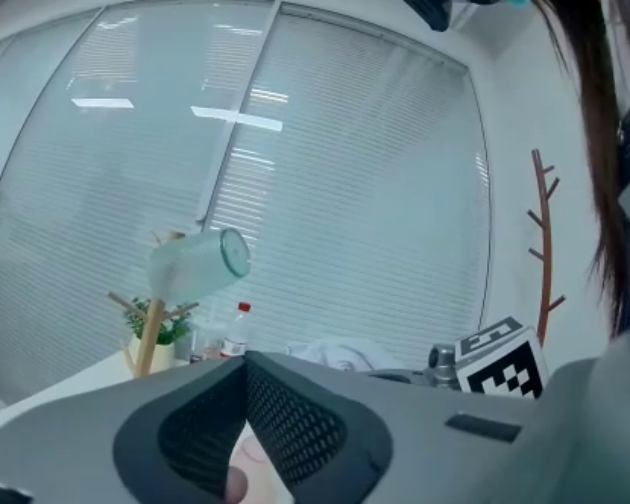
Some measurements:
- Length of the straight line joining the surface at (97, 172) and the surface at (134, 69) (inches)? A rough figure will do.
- Approx. 20 inches.
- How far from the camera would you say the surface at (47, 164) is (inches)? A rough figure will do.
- Approx. 19 inches.
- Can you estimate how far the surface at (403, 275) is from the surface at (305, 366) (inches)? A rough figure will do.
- Approx. 30 inches.
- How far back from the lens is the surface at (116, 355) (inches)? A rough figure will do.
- Approx. 16 inches.
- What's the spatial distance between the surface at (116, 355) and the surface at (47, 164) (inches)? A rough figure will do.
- Approx. 33 inches.
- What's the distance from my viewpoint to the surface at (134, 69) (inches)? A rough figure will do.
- Approx. 23 inches.
